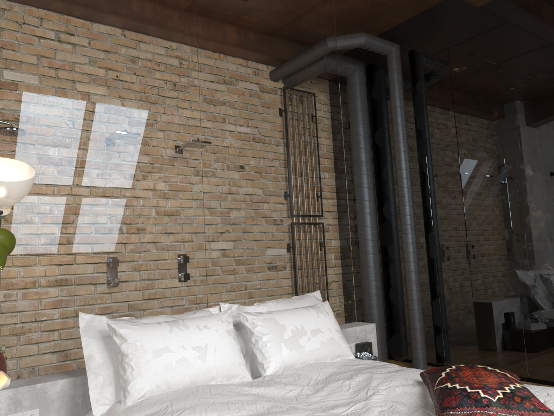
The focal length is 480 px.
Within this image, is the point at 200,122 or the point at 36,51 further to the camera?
the point at 200,122

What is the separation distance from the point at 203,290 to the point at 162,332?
0.78 metres

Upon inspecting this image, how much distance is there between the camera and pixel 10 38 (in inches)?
106

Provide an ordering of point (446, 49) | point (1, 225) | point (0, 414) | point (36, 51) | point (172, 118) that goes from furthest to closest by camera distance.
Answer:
point (446, 49) → point (172, 118) → point (36, 51) → point (1, 225) → point (0, 414)

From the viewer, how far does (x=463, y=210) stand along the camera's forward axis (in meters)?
4.26

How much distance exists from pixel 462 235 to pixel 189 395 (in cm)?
296

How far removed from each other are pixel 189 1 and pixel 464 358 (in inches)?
145

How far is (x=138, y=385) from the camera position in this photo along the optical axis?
2266mm

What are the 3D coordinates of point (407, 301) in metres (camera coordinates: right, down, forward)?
(1.28, 0.92, 4.73)

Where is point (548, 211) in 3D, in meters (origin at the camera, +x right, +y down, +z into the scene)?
(2.09, 0.03, 3.69)

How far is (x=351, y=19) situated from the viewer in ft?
15.5

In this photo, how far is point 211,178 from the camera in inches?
133

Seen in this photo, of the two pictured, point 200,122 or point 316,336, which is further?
point 200,122

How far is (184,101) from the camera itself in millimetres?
3318

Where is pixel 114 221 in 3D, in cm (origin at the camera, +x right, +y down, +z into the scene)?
(-99, 8, 293)

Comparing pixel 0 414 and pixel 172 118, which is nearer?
pixel 0 414

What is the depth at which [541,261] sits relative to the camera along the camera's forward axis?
146 inches

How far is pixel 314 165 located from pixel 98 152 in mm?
1746

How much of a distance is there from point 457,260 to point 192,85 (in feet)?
9.00

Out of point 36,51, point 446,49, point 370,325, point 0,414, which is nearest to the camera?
point 0,414

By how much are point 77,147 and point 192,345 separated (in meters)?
1.35

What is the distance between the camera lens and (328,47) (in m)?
4.25

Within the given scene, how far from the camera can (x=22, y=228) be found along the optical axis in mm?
2619
